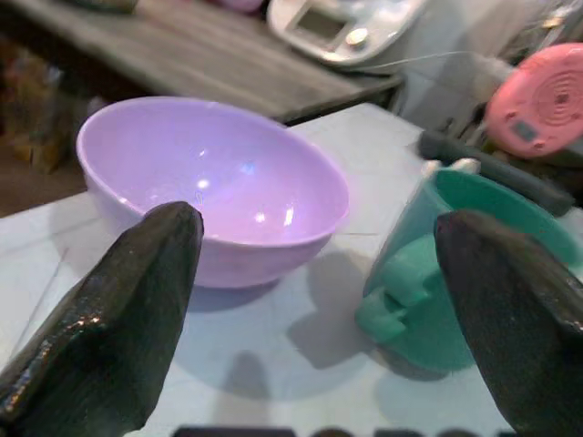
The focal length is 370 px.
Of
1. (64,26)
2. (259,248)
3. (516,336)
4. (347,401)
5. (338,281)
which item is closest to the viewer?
(516,336)

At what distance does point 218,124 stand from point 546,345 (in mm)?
227

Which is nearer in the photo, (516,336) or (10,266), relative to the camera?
(516,336)

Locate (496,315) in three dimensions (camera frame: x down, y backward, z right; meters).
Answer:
(0.021, -0.073, 0.041)

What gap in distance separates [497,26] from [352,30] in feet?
1.19

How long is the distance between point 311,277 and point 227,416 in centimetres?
11.4

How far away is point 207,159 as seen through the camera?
253 mm

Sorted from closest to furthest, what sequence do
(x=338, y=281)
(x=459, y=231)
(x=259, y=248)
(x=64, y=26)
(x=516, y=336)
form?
(x=516, y=336) → (x=459, y=231) → (x=259, y=248) → (x=338, y=281) → (x=64, y=26)

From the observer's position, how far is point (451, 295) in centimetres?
9.4

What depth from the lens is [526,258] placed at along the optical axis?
6.8 centimetres

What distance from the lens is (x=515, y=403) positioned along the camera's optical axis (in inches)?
2.70

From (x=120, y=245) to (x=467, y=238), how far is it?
74mm

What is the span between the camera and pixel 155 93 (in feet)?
1.51

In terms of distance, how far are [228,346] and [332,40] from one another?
2.415ft

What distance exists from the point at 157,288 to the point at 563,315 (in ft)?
0.23

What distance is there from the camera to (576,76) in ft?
1.57

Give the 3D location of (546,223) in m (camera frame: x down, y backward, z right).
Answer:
(0.006, -0.198, 0.138)

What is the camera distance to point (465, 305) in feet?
0.28

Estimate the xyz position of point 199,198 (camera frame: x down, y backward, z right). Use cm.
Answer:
(-1.0, -24.6, -6.2)

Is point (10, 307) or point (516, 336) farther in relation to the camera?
point (10, 307)

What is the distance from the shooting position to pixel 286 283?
0.796ft

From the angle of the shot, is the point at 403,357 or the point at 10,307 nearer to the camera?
the point at 10,307

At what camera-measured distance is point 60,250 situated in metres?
0.20
